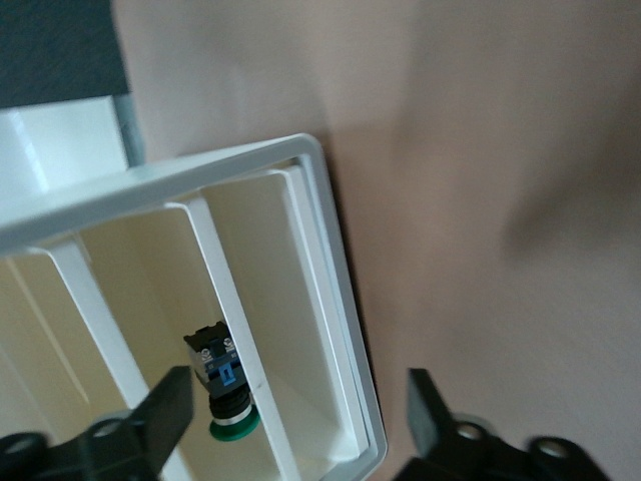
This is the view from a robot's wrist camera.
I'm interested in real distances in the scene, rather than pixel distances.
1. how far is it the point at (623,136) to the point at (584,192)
2.3 centimetres
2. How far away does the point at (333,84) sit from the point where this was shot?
23.3 centimetres
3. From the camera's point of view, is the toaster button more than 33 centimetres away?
No toaster button in this image
